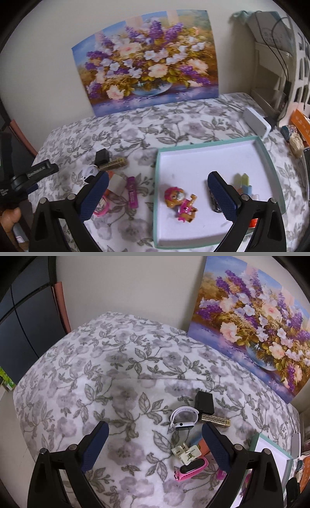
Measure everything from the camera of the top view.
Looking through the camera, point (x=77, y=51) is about 12.9 inches away.
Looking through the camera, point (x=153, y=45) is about 13.1 inches away.
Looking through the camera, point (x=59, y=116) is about 22.3 inches away.
